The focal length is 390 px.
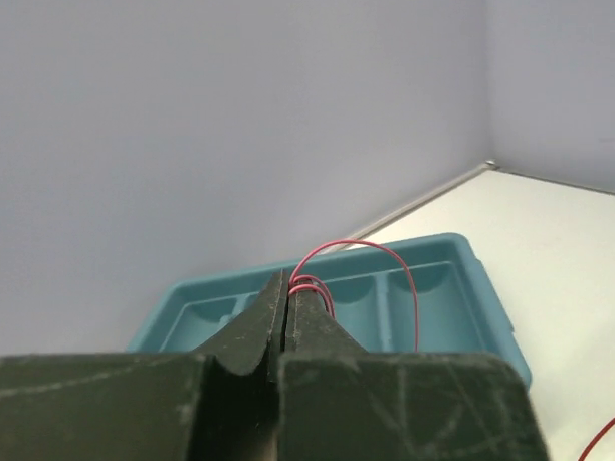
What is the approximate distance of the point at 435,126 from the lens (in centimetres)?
88.6

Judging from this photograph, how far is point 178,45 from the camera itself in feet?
1.932

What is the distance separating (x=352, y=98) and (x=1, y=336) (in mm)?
724

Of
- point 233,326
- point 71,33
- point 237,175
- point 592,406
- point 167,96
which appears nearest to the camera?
point 233,326

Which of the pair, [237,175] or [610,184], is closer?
[237,175]

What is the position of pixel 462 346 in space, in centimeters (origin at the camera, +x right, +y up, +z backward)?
(20.1, -14.9, -50.4)

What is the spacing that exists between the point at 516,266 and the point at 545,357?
0.188 meters

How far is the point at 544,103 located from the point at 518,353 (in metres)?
0.668

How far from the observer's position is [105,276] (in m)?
0.656

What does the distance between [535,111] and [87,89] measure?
34.33 inches

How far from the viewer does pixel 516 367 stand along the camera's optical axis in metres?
0.375

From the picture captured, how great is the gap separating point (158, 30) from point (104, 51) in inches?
3.22

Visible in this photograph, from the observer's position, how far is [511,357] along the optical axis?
0.386 m

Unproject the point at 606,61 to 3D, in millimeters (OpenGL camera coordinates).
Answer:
(538, 304, -707)

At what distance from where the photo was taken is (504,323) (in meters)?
0.425

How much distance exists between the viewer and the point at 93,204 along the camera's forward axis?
610mm

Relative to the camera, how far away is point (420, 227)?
2.643 ft

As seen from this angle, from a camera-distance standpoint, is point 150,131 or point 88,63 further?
point 150,131

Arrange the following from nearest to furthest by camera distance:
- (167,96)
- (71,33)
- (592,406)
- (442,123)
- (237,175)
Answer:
(592,406) < (71,33) < (167,96) < (237,175) < (442,123)

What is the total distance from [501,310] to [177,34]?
1.903ft

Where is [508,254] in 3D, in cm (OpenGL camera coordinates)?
(34.1, -4.1, -66.2)

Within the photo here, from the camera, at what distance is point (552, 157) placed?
87.2 centimetres

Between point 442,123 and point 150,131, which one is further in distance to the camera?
point 442,123
